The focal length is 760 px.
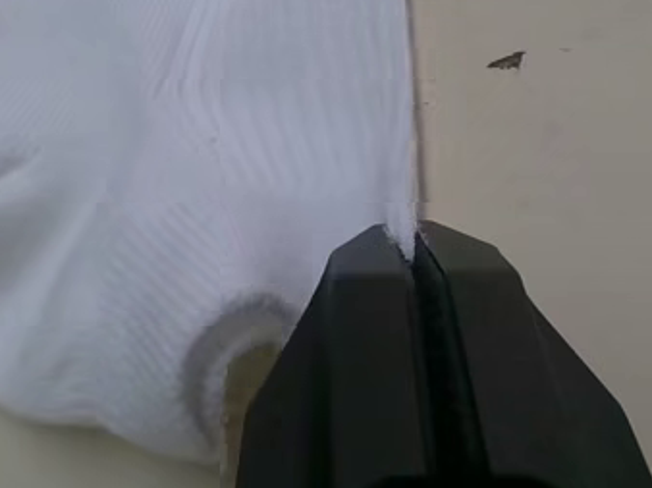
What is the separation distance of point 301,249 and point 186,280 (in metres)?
0.015

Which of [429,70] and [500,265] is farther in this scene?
[429,70]

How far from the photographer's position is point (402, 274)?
7.5 centimetres

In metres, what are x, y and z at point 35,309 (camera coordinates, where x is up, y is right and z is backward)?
(-0.009, -0.040, -0.105)

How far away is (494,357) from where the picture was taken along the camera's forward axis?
0.067m

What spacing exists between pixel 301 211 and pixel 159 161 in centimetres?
2.2

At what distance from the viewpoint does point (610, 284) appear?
0.370 ft

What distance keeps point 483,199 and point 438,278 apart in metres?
0.046

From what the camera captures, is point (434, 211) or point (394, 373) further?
point (434, 211)

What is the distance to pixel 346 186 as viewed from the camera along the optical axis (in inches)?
3.99

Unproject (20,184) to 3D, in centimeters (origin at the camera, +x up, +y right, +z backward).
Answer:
(0.9, -4.4, -11.0)

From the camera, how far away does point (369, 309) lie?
7.0 cm

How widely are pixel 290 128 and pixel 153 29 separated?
1.25 inches

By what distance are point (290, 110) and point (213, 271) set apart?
1.10 inches

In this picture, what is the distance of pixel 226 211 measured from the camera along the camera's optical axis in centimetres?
9.8

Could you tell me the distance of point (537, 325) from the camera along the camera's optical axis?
0.071m

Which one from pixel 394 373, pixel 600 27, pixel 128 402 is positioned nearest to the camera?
pixel 394 373

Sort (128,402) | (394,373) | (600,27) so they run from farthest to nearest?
1. (600,27)
2. (128,402)
3. (394,373)

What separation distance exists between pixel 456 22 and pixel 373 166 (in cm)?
4.1

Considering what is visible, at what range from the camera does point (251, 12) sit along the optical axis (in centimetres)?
11.6

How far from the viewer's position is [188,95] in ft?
0.361

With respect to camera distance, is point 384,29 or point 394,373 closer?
point 394,373

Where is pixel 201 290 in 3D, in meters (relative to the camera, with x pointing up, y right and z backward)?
(-0.005, -0.015, -0.092)
